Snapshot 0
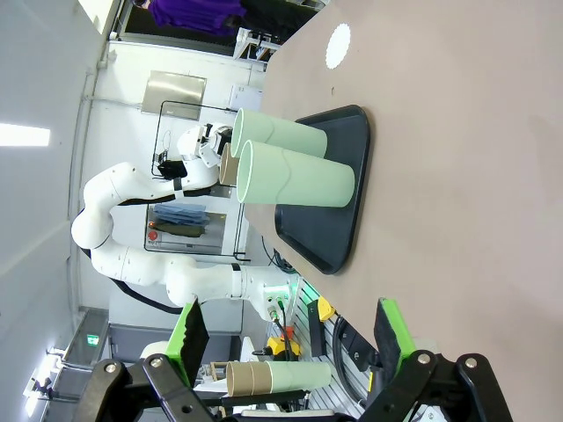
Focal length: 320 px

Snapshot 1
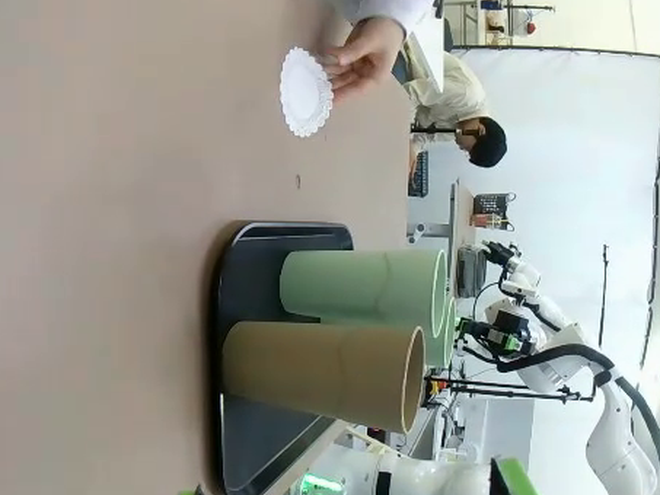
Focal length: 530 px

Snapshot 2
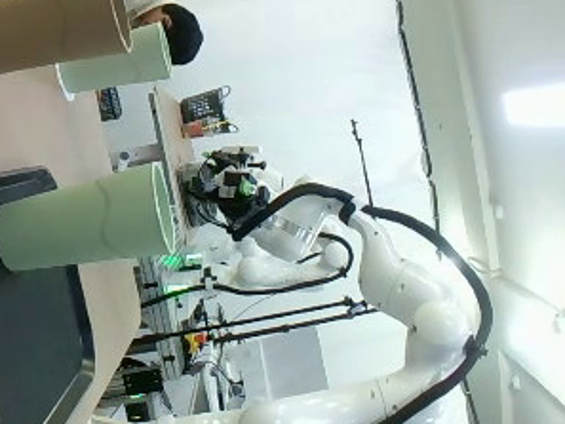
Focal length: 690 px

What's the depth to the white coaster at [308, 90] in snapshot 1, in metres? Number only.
0.57
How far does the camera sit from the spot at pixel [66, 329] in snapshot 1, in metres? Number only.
0.27
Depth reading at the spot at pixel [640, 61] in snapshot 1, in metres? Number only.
2.98
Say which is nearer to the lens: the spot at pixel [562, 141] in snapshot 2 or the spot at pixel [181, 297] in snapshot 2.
spot at pixel [181, 297] in snapshot 2
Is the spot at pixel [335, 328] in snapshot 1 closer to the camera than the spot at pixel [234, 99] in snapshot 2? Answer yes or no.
yes
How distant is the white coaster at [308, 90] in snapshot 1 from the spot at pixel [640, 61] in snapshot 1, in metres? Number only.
3.37
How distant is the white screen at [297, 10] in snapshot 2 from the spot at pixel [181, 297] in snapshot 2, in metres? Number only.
1.80
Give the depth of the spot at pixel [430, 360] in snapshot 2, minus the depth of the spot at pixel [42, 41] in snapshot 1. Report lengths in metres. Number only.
0.86
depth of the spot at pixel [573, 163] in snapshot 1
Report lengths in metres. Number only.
3.23
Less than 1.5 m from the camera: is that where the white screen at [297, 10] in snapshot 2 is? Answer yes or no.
no
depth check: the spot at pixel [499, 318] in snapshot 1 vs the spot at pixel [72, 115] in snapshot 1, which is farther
spot at pixel [499, 318] in snapshot 1
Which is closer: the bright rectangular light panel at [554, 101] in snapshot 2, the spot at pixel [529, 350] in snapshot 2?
bright rectangular light panel at [554, 101] in snapshot 2
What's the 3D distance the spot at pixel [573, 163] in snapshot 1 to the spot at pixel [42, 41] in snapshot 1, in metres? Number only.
3.50
